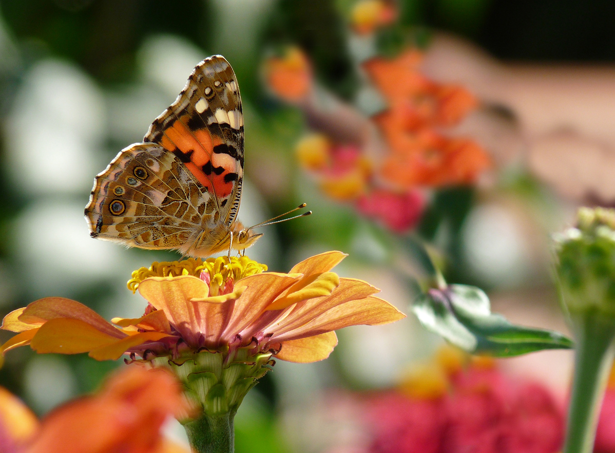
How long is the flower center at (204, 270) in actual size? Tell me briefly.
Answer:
The object referred to as the flower center at (204, 270) is roughly 2.3 cm long.
